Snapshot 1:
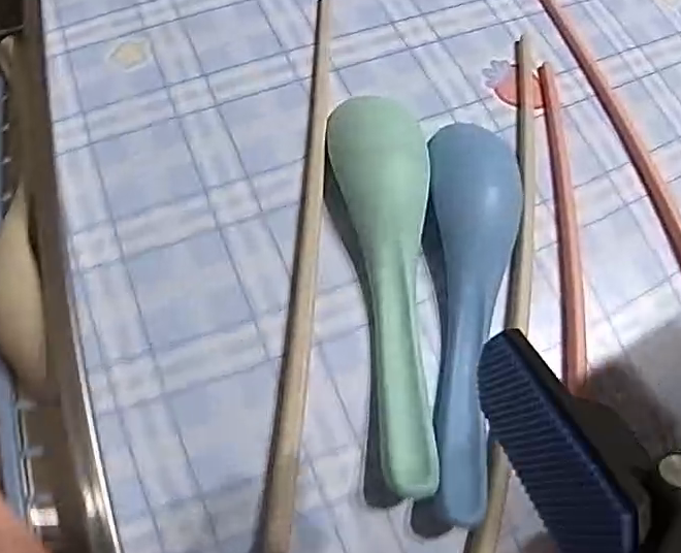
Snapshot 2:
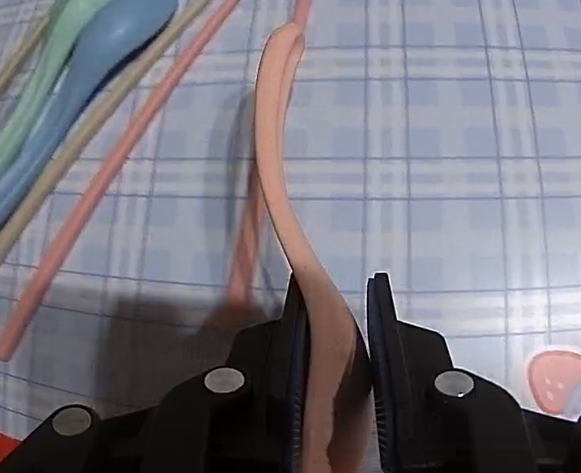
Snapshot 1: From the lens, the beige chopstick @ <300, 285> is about 21.5 centimeters away.
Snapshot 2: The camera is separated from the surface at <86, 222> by 20.3 centimeters.
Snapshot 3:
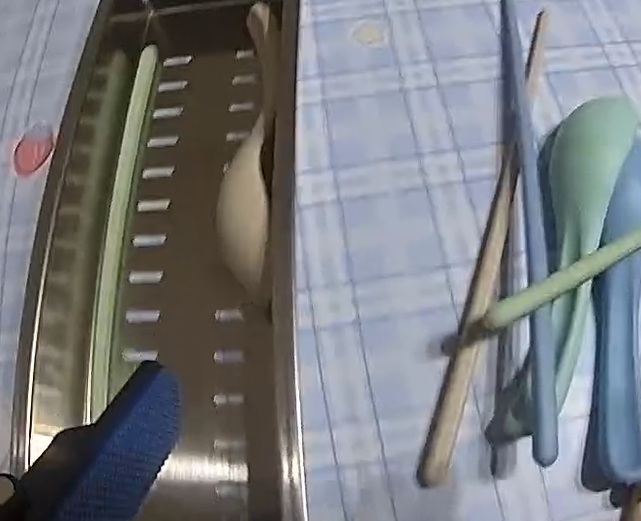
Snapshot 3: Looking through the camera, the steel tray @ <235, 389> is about 21.1 centimeters away.
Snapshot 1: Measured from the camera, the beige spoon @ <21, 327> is 16.8 centimeters away.
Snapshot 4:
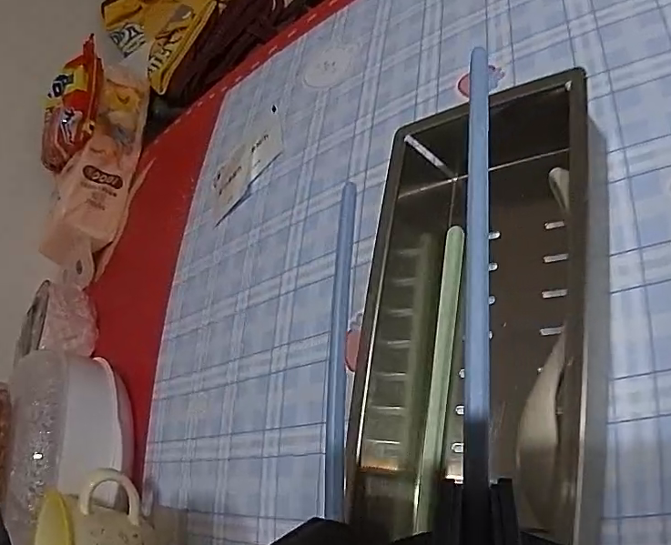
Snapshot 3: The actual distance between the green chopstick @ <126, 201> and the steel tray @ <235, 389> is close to 9.3 centimeters.
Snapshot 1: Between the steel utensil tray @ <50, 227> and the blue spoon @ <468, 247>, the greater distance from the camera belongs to the blue spoon.
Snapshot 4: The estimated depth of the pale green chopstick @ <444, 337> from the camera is 23.8 centimeters.
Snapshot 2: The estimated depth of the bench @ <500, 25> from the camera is 18.8 centimeters.
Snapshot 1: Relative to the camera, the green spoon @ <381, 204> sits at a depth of 21.2 centimeters.
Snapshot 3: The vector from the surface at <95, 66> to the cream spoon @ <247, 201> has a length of 9.9 centimeters.
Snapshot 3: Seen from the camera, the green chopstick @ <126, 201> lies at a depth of 24.5 centimeters.
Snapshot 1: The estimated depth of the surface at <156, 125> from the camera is 23.1 centimeters.
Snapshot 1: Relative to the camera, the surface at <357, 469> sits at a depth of 19.6 centimeters.
